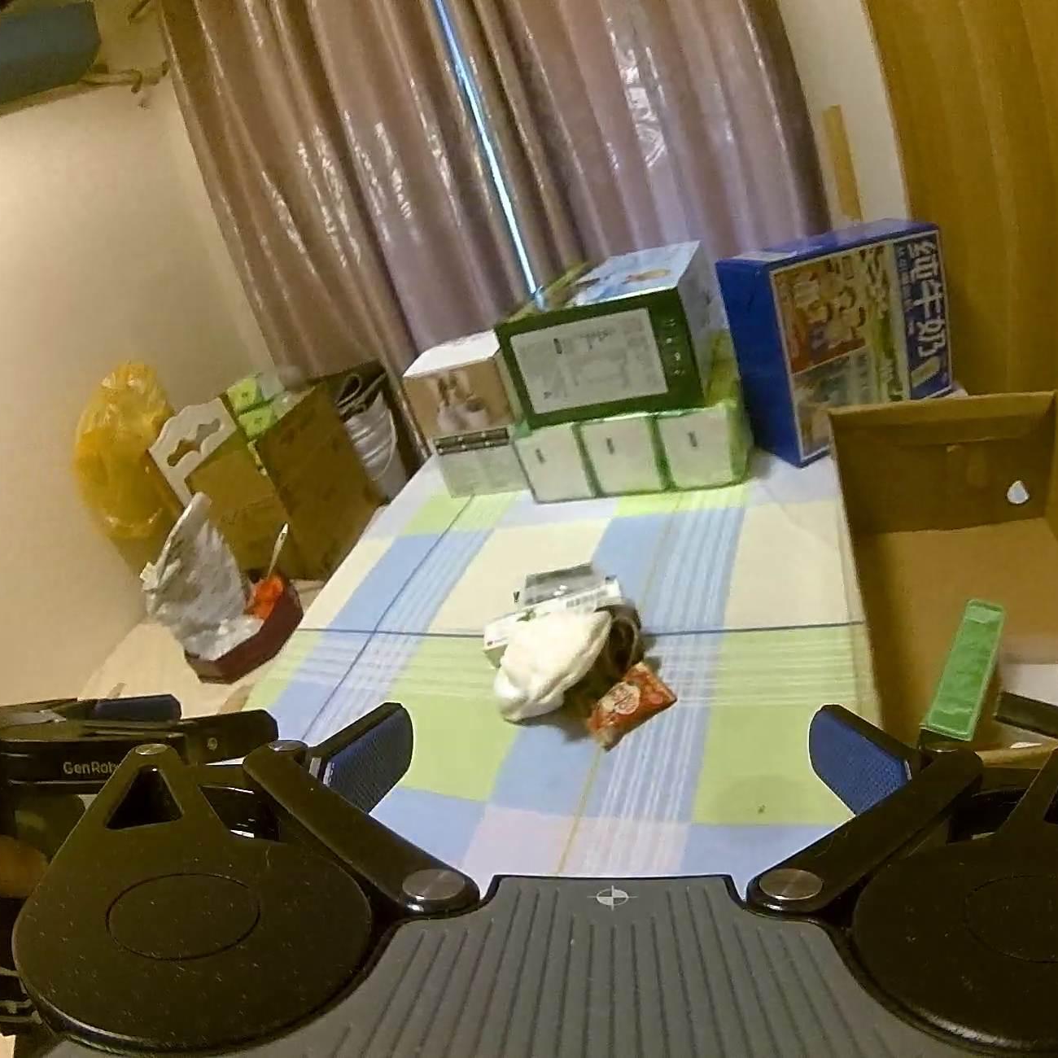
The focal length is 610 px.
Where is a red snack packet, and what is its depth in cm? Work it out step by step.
Location: (642, 696)
Endpoints: (595, 740), (659, 678)
Apparent size = √((659 - 595)² + (740 - 678)²) = 89 px
Actual size ≈ 6.7 cm
Depth = focal length × actual size / apparent size = 610 × 6.7 / 89 = 45.9 cm
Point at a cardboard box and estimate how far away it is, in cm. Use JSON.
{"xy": [841, 317], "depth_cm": 58.0}
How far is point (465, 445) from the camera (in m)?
0.748
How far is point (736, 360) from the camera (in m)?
0.653
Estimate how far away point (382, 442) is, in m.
1.699
